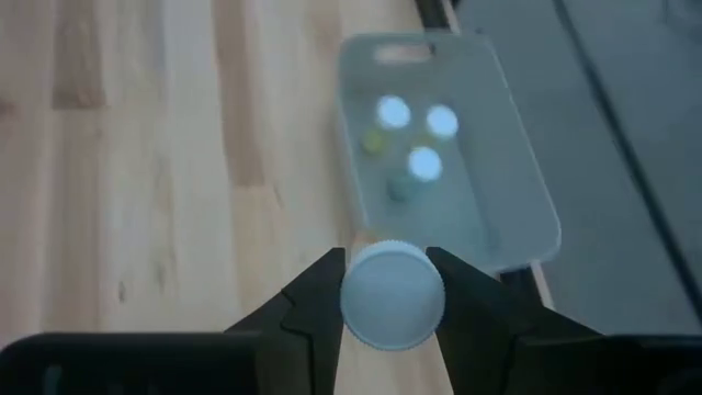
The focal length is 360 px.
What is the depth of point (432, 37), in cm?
30.7
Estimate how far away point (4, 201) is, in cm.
26.2
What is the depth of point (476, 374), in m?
0.073
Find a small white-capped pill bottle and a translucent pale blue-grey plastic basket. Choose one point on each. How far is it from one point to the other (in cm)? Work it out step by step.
Small white-capped pill bottle: at (393, 296), depth ≈ 8.7 cm
Translucent pale blue-grey plastic basket: at (524, 192), depth ≈ 29.2 cm
Gap across the image ≈ 13.5 cm
Depth gap = 29.2 − 8.7 = 20.5 cm
Straight-line distance = √(gap across the image² + depth gap²) = √(13.5² + 20.5²) = 24.5 cm
